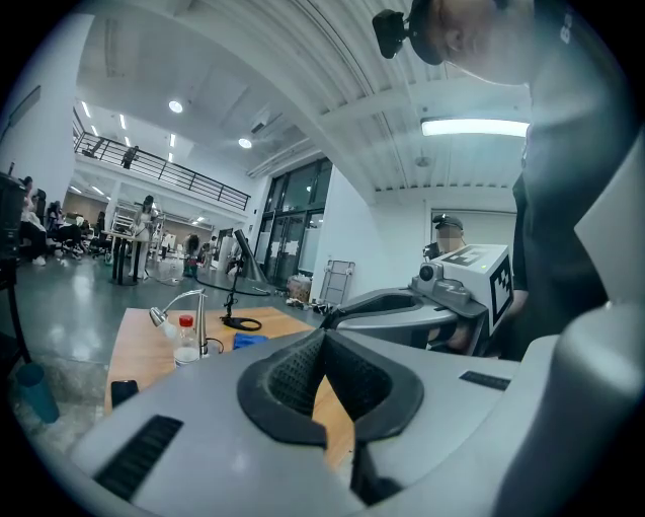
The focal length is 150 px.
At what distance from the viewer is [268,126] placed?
324.2 cm

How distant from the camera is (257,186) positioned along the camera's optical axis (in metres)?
5.496

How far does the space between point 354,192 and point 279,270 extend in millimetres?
3063

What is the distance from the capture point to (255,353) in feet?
0.232

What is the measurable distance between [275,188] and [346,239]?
148.85 inches

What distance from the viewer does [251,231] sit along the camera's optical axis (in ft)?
17.357

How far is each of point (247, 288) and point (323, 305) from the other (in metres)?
1.945

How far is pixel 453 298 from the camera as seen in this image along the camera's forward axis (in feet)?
0.353

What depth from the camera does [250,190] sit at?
5.442m

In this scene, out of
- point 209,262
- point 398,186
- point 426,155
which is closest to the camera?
point 426,155

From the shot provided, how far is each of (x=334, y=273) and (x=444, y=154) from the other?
2798 mm

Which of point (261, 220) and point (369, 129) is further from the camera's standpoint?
point (261, 220)

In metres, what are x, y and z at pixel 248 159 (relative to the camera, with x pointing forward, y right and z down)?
(4.745, -2.734, -3.650)

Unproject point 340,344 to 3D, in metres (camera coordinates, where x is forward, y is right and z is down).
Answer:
(0.084, 0.011, 0.051)

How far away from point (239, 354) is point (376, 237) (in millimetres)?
3064

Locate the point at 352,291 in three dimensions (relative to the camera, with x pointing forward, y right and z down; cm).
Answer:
(296.8, 60.4, 65.7)

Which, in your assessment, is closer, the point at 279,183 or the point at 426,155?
the point at 426,155

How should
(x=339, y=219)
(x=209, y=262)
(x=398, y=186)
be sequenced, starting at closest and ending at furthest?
1. (x=398, y=186)
2. (x=339, y=219)
3. (x=209, y=262)

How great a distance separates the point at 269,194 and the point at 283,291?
3828mm

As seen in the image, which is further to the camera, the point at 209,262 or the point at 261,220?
the point at 261,220

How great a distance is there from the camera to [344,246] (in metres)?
3.216

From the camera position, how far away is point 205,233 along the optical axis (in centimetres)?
477.8

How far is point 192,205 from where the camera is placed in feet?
13.349
